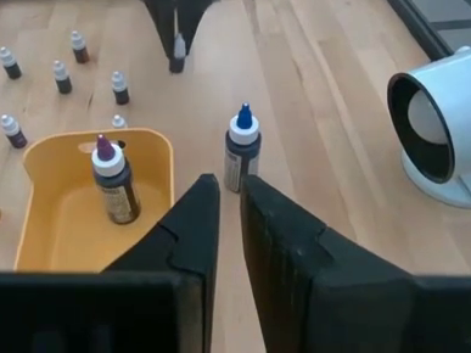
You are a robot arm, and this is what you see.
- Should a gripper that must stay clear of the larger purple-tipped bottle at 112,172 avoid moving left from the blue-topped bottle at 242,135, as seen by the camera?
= yes
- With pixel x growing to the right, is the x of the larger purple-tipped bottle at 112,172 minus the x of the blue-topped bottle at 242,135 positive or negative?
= negative
